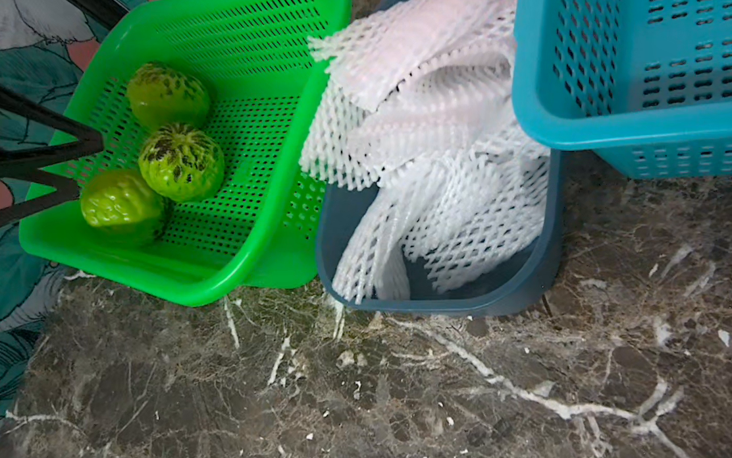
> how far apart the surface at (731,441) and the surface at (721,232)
10.6 cm.
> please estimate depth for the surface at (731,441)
18.4 cm.
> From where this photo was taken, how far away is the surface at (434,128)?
23.2 cm.
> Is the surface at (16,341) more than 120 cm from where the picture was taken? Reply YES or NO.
NO.
